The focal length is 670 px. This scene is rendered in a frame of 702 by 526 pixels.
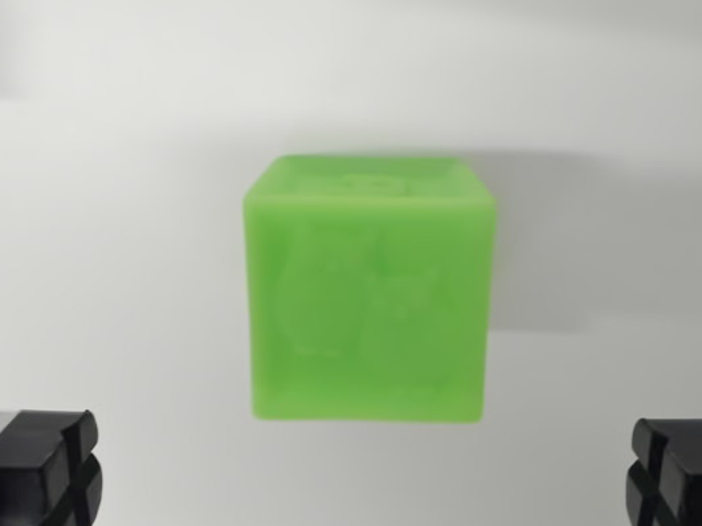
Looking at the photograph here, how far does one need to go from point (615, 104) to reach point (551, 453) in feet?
0.362

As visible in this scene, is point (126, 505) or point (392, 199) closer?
point (392, 199)

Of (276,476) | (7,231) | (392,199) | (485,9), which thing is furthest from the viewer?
(276,476)

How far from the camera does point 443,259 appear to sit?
14.5 cm

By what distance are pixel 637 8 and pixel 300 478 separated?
172mm

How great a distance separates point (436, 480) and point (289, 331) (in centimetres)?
9.6

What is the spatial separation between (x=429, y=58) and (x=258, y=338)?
0.089 m

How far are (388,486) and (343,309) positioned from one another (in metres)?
0.095

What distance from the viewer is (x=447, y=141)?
18.8cm

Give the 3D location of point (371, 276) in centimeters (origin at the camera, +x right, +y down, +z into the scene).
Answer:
(0.5, 0.3, 14.8)

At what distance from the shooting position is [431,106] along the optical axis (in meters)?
0.185

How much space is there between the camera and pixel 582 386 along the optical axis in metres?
0.208

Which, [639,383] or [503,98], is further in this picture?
[639,383]

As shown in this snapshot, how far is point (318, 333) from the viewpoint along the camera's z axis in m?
0.152

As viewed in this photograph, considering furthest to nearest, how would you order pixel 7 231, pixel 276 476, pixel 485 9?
pixel 276 476 > pixel 7 231 > pixel 485 9

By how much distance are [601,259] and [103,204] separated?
0.146 meters

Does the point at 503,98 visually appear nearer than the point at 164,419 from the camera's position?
Yes

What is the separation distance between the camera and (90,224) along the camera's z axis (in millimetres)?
199

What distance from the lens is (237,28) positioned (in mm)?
182

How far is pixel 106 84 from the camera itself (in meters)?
0.188

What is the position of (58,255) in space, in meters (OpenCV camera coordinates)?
(-0.086, -0.002, 0.202)

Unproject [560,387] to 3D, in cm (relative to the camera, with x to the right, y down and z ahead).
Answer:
(6.6, 3.9, 20.8)

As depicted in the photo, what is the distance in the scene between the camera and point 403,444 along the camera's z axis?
216 mm
